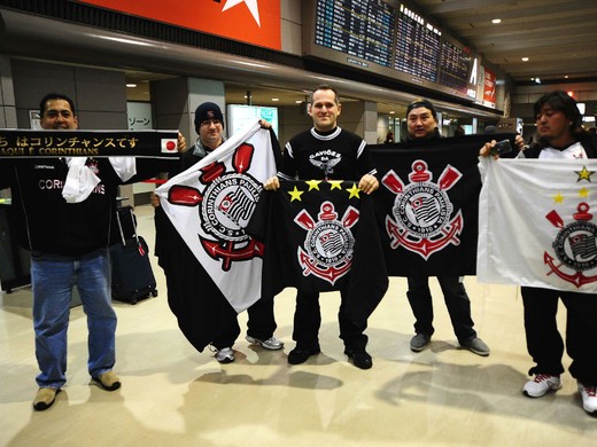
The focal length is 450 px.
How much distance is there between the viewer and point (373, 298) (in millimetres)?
2535

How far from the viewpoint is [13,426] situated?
221 cm

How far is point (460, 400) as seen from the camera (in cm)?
230

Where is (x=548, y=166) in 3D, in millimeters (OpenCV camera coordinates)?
(1246, -283, 2234)

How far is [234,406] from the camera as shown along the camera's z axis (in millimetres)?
2327

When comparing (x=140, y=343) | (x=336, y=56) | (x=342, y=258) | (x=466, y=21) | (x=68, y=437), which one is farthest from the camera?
(x=466, y=21)

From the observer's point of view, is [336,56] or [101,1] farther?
[336,56]

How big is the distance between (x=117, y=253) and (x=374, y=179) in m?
2.43

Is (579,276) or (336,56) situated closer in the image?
(579,276)

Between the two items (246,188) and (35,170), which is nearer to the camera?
(35,170)

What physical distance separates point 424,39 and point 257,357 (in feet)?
39.3

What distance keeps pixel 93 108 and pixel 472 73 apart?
1441 centimetres

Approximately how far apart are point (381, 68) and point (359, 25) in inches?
59.5

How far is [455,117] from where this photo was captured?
18.4 m

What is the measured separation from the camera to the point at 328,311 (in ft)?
12.0

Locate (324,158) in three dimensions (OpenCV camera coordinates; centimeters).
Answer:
(15, -38, 264)

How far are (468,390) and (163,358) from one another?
1840mm

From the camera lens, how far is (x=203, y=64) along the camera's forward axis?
6875mm

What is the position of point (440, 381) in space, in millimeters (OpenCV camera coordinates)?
(788, 876, 2502)

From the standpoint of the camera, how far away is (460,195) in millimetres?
2551

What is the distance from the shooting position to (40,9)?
528 cm

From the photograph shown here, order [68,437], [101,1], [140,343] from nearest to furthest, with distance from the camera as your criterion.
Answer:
[68,437] < [140,343] < [101,1]

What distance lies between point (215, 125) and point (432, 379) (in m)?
1.96
